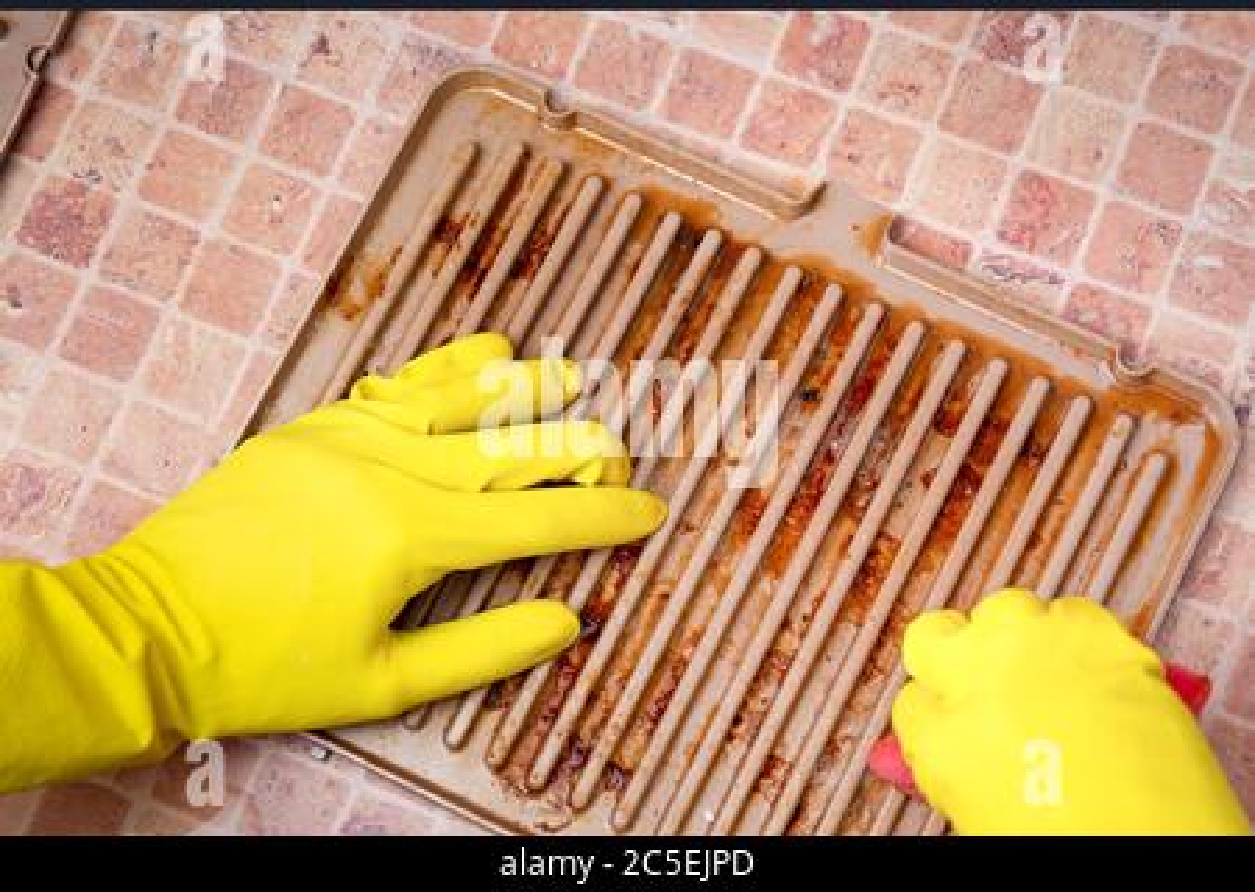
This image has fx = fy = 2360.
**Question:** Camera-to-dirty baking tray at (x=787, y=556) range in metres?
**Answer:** 0.814 metres

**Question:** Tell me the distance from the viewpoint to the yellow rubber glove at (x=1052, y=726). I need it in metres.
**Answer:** 0.736 metres

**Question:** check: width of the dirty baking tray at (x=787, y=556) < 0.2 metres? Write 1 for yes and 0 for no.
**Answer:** 0

